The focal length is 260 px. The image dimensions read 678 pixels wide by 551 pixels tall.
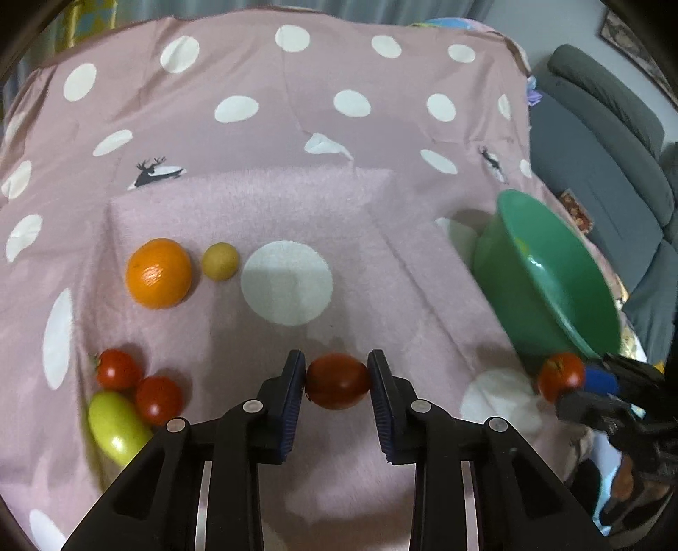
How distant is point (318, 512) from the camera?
0.356ft

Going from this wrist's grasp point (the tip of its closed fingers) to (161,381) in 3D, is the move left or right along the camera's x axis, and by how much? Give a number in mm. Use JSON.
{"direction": "left", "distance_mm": 95}

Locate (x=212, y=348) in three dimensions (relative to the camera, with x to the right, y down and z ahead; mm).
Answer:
(-78, 37, 148)

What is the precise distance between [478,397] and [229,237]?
0.220 meters

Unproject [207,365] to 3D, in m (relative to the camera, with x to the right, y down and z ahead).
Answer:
(-0.079, 0.047, 0.142)

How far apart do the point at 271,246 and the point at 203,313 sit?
0.075 metres

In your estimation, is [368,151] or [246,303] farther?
[368,151]

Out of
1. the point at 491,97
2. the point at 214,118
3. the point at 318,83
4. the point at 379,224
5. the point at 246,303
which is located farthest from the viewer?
the point at 491,97

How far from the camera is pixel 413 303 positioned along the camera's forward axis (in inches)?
7.49

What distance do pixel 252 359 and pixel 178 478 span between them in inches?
4.25

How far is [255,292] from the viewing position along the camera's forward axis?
0.177 metres

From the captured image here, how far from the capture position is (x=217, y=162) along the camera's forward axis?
0.241 meters

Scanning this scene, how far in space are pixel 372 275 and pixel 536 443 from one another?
184 mm

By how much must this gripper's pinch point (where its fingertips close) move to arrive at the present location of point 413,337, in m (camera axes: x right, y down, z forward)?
(0.055, 0.000, 0.049)

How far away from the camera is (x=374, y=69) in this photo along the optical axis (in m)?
0.372

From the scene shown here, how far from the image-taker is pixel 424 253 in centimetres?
20.3

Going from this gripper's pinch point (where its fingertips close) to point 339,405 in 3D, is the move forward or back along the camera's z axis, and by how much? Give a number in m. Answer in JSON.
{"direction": "back", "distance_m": 0.024}

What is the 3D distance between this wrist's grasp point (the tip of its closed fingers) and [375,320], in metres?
0.061

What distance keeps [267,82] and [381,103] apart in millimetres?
213

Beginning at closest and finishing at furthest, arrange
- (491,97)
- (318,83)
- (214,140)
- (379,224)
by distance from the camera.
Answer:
(379,224) < (214,140) < (318,83) < (491,97)

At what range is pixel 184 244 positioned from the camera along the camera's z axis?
0.176m

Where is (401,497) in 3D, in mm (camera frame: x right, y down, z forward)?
(40, 127, 118)

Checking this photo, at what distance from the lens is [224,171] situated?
0.193 meters

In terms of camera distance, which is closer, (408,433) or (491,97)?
(408,433)

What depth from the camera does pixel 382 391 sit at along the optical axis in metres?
0.089

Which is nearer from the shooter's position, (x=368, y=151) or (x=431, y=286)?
(x=431, y=286)

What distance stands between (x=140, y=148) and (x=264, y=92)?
21.3 centimetres
